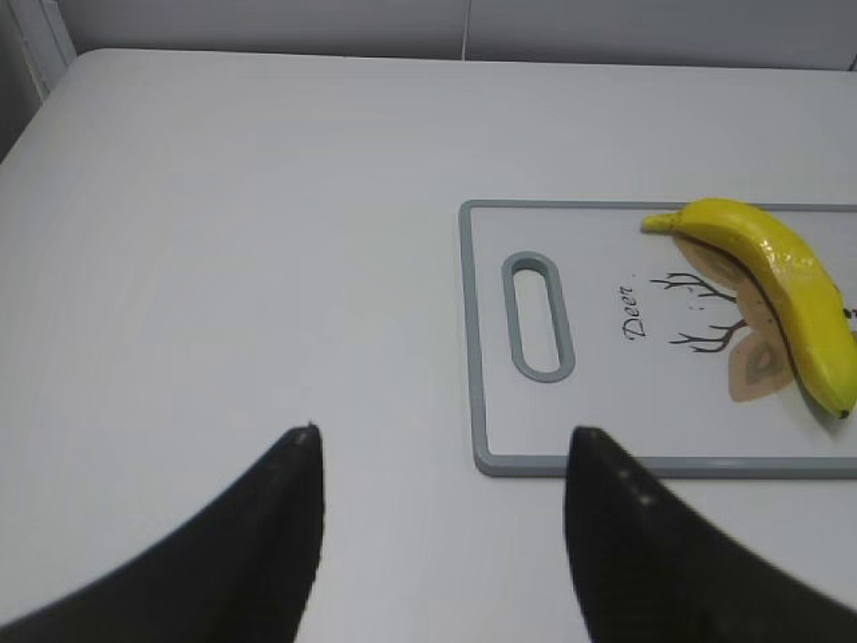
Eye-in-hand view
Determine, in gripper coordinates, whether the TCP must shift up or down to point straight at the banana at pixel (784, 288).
Down.
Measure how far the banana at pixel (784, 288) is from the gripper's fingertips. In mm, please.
387 mm.
